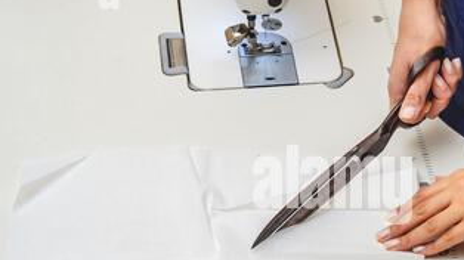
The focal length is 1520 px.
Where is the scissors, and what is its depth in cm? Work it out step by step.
Pixel: (345, 164)
Opposite edges: (253, 248), (445, 52)
Apparent span = √((445 - 253)² + (248 - 52)²) = 274 px
Actual span ≈ 25.5 cm
Distance = focal length × actual span / apparent span = 1520 × 25.5 / 274 = 141.5 cm
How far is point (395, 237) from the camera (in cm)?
138.0
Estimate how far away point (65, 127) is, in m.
1.47
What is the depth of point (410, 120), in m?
1.46
